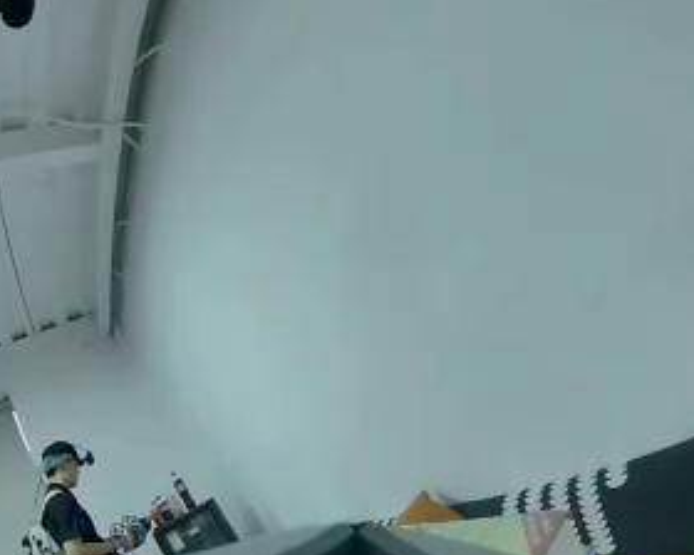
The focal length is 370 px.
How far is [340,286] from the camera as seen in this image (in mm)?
1029

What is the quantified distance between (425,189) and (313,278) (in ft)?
1.486

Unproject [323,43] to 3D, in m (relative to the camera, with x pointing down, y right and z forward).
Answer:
(-0.596, -0.062, 0.900)

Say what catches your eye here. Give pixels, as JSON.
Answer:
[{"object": "distant person", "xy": [63, 499]}]

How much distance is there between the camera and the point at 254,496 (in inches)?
75.07

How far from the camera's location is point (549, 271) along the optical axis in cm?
63.6

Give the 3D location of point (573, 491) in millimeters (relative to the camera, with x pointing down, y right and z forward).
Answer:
(423, 466, 604)

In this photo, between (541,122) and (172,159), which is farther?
(172,159)

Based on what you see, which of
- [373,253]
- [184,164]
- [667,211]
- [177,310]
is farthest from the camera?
[177,310]

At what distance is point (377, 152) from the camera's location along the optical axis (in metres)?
0.856

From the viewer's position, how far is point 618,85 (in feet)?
1.629

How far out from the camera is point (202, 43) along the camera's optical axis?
4.202 feet

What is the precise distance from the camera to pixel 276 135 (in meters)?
1.093

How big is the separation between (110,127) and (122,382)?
7.200 feet

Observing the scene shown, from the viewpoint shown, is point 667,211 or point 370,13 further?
point 370,13

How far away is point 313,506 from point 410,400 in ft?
2.954

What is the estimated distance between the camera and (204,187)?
1.449 m

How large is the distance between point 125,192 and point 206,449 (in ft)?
5.697
